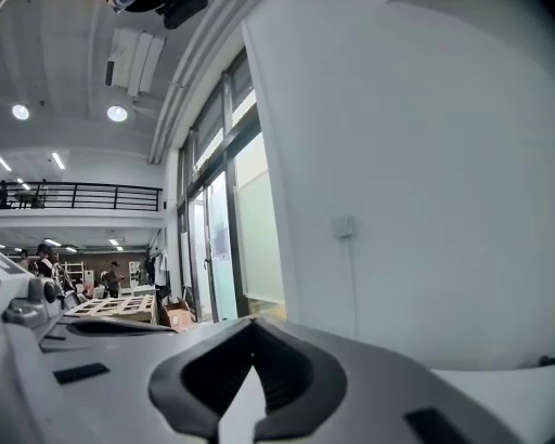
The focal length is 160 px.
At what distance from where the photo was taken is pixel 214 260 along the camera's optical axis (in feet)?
7.161

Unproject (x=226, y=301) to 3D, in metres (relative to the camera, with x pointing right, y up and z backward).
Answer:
(-0.666, -1.057, -1.946)

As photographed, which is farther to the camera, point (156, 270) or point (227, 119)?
point (156, 270)

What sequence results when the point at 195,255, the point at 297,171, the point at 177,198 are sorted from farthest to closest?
1. the point at 177,198
2. the point at 195,255
3. the point at 297,171

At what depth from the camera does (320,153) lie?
30.81 inches

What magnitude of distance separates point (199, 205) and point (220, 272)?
1557 mm

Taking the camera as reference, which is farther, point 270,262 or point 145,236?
point 145,236

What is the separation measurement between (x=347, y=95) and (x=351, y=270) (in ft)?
2.631

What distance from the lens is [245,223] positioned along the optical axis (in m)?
1.763

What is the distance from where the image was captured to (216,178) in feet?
7.592

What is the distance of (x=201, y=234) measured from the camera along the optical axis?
2788 millimetres

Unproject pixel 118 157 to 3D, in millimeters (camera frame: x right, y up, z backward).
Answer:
(-4760, 2134, -3528)

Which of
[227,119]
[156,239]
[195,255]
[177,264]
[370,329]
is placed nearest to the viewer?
[370,329]

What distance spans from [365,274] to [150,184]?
5.680m

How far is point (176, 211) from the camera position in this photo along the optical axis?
11.925ft

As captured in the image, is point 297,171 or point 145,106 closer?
point 297,171

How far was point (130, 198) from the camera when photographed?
11.952ft

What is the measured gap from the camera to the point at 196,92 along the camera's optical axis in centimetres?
266.6

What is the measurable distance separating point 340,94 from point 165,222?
4.265 metres

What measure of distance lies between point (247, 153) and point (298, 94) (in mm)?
1070

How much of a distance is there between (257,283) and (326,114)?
1.489 m

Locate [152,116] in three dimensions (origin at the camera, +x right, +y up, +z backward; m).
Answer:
(-3.198, 2.926, -3.237)

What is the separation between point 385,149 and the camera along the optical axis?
577 mm
